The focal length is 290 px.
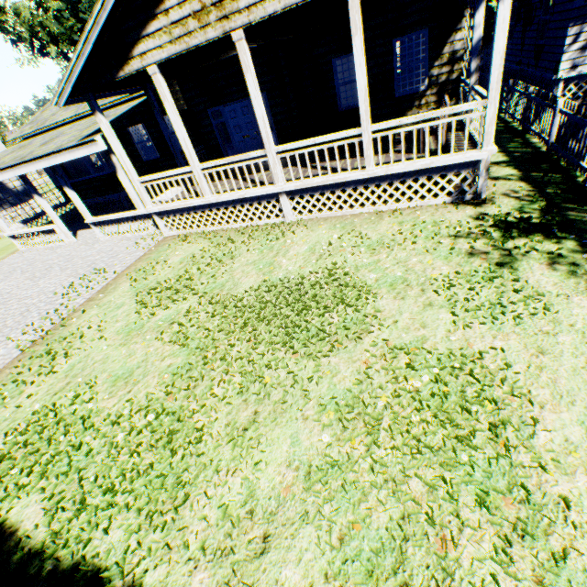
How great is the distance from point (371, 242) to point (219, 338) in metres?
3.99

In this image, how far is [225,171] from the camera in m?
12.6

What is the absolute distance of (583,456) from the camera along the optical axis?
8.96 ft

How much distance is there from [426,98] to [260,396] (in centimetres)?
1129

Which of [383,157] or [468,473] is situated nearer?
[468,473]

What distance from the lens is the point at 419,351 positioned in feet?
13.4

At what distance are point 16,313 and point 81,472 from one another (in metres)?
7.41

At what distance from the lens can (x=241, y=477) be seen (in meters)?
3.31

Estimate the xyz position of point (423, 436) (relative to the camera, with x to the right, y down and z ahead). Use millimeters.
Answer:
(1422, 1563, 3217)

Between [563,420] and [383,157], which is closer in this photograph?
[563,420]

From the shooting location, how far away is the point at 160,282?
7844 mm

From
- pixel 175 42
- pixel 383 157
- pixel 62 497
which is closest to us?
pixel 62 497

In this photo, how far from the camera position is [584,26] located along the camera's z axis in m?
9.71

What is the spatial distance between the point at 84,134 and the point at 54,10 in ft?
109

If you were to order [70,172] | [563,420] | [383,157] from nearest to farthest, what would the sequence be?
[563,420] → [383,157] → [70,172]

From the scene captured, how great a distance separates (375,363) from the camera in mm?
4105

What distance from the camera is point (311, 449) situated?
3.40 meters

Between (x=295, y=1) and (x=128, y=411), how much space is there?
813cm

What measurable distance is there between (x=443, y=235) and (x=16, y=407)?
8857 mm

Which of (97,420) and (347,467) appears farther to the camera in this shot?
(97,420)

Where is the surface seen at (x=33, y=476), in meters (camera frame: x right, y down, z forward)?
(-3.56, 2.50, 4.02)

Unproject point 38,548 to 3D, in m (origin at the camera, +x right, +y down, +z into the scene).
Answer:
(-2.83, 2.82, 3.25)

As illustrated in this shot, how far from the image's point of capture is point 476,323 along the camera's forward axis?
167 inches
